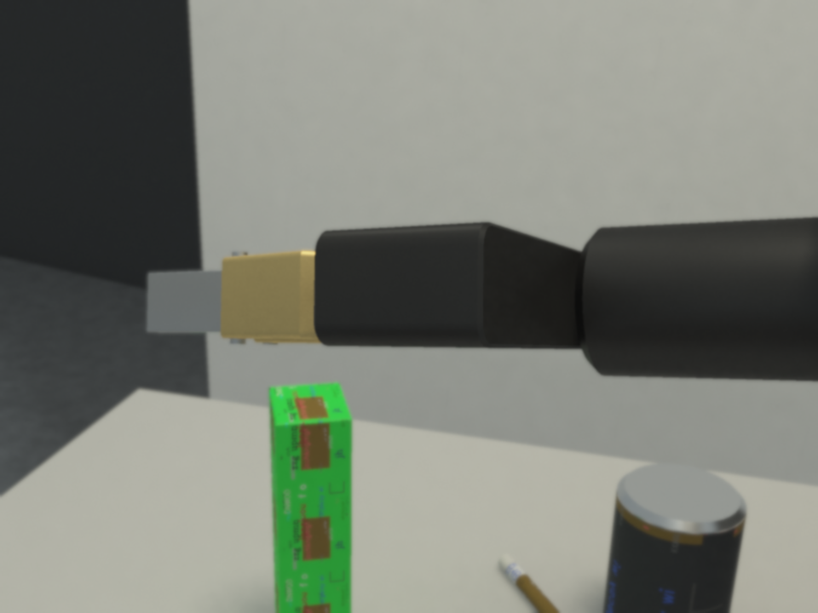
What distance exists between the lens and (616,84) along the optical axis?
883 mm

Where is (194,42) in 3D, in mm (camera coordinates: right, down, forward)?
(-220, -272, 976)

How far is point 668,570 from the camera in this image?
535mm

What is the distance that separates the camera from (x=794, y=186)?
0.872 m

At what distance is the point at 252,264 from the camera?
0.252 m

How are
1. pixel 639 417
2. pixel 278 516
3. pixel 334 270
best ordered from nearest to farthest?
pixel 334 270 → pixel 278 516 → pixel 639 417

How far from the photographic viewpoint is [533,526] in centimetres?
71.6

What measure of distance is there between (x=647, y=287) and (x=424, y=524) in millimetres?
515

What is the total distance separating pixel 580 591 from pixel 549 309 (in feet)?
1.533

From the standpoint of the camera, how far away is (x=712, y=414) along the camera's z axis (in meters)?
0.963

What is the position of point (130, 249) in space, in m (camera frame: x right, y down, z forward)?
(-1.179, -0.240, 4.026)

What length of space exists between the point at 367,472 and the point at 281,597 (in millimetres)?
271

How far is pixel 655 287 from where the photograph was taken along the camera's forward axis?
23.1 centimetres

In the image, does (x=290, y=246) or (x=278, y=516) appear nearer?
(x=278, y=516)

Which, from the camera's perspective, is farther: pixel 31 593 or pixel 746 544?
pixel 746 544

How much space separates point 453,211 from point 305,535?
1.688 ft

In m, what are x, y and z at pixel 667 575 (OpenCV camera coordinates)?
(0.146, 0.152, 0.536)

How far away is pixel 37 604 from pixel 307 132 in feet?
1.760

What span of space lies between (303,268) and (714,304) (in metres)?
0.100

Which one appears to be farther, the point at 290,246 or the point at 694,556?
the point at 290,246

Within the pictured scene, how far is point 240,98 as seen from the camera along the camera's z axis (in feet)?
3.227

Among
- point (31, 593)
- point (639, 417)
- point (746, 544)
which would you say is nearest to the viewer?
point (31, 593)

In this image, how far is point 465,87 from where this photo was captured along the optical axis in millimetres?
920
